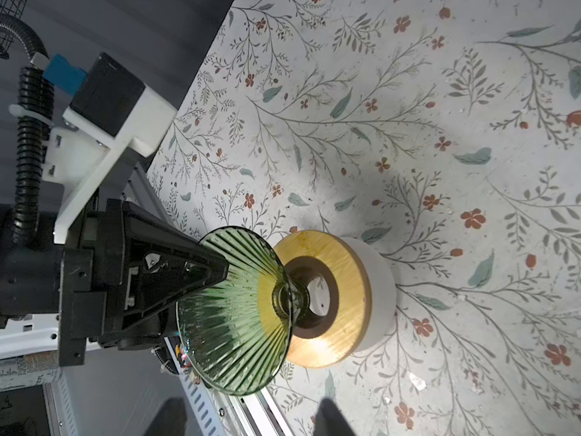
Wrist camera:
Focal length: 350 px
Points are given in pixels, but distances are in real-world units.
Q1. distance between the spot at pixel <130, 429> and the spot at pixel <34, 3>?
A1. 23.8 in

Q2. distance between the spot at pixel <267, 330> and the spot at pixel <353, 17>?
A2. 13.3 in

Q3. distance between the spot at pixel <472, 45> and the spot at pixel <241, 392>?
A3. 13.0 in

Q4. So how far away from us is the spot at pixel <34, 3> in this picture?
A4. 16.2 in

